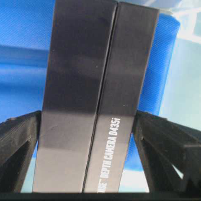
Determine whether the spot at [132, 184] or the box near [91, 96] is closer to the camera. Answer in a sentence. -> The box near [91, 96] is nearer the lens.
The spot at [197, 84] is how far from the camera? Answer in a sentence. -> Its depth is about 269 mm.
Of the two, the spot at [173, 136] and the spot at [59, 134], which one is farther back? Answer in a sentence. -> The spot at [59, 134] sits farther back.
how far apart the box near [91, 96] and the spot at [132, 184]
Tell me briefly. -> About 159 mm, straight-line.
